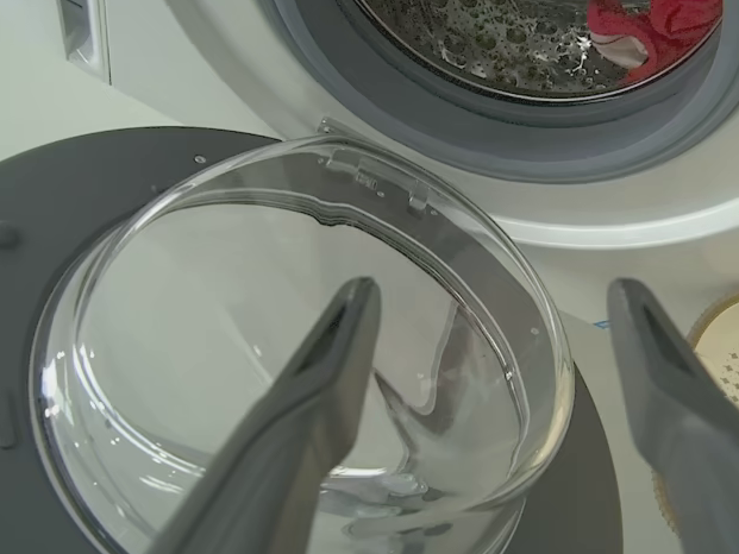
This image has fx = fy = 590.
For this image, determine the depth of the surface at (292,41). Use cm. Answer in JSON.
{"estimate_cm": 42.9}
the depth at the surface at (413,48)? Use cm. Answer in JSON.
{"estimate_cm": 49.3}
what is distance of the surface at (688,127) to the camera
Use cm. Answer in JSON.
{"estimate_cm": 33.5}
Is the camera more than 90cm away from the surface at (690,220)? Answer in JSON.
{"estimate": false}
